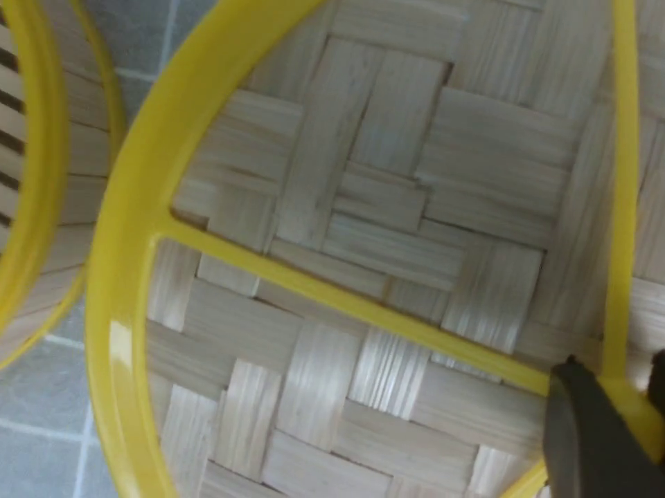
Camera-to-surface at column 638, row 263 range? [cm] 13.3
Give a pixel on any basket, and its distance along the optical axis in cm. column 23, row 207, 21.3 centimeters
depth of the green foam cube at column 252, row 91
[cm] Green foam cube not found
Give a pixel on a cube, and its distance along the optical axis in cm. No cube in this image
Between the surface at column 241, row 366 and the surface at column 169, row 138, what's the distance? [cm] 5.6
